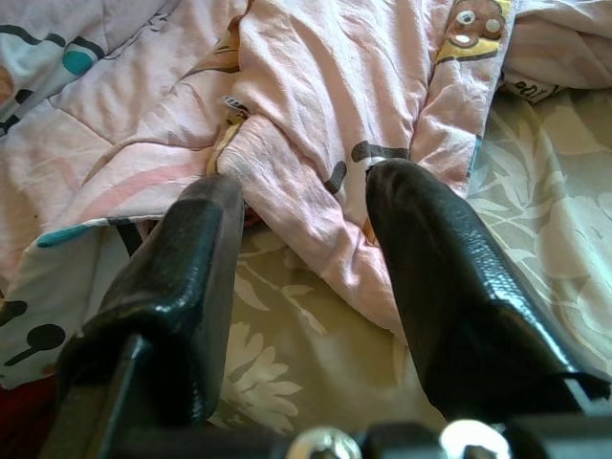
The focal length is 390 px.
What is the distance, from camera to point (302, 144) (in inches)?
9.22

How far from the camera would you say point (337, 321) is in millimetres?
238

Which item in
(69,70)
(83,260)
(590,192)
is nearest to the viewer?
(83,260)

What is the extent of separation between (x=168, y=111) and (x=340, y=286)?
6.74 inches

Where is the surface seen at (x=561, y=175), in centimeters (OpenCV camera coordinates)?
(19.4, -3.7, 28.1)

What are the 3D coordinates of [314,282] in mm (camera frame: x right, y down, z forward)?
(8, 37, 250)

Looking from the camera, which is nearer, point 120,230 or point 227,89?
point 120,230

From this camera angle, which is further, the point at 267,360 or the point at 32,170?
the point at 32,170

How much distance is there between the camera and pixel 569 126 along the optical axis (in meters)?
0.307

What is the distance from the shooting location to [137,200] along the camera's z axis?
21.6 cm

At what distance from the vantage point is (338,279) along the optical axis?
0.761 feet

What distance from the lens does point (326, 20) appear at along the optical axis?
288 mm

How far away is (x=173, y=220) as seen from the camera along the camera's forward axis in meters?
0.067

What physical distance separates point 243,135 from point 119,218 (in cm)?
8.4

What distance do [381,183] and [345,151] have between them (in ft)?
0.542

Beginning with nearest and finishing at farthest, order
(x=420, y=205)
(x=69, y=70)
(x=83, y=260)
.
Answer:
(x=420, y=205), (x=83, y=260), (x=69, y=70)

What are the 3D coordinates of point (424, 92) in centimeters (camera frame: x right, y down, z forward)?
(9.0, -9.8, 27.9)

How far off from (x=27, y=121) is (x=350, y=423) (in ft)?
1.253

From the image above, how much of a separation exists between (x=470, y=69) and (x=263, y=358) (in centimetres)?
25.2

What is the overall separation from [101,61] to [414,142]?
33.9 centimetres

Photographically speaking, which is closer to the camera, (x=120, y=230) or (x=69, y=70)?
(x=120, y=230)

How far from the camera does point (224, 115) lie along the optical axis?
10.46 inches

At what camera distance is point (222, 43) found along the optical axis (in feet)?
1.153
